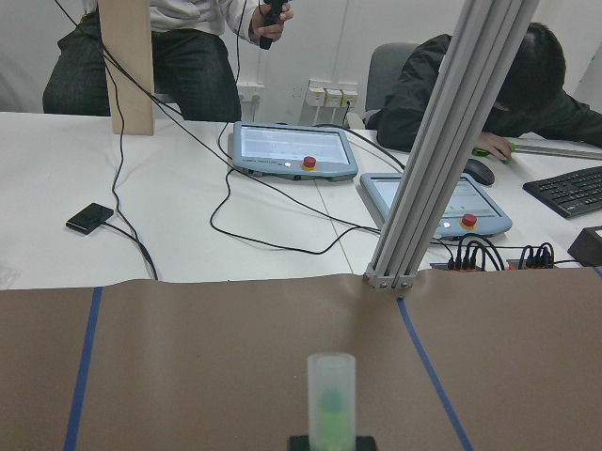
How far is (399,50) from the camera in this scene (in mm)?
1599

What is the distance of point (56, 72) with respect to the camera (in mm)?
1158

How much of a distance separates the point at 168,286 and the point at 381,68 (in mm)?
1337

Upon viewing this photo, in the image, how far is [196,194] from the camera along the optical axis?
3.025 ft

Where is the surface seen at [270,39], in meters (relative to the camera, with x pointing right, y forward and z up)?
(-0.076, 1.082, 0.465)

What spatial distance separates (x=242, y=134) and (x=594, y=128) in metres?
1.183

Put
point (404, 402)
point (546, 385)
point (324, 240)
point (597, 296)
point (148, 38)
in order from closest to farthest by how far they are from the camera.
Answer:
point (404, 402), point (546, 385), point (597, 296), point (324, 240), point (148, 38)

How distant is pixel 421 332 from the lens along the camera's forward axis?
583 millimetres

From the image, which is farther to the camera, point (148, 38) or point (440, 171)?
point (148, 38)

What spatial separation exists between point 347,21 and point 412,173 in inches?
80.77

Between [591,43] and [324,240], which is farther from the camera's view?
[591,43]

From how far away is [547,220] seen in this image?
1059mm

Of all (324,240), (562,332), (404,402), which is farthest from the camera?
(324,240)

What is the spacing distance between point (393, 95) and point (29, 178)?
904 mm

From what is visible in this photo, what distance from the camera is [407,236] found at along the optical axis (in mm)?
573

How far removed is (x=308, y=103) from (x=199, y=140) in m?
1.556

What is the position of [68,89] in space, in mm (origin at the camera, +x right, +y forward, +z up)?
(-596, 1115, 353)

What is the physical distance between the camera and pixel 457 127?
0.479 meters

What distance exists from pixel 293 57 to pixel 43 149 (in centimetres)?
167.6

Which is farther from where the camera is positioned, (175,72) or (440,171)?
(175,72)

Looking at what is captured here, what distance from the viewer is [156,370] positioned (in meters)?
0.479

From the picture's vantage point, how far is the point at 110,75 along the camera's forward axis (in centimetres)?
97.2

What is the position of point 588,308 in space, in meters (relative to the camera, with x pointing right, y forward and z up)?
(0.445, 0.674, -0.126)
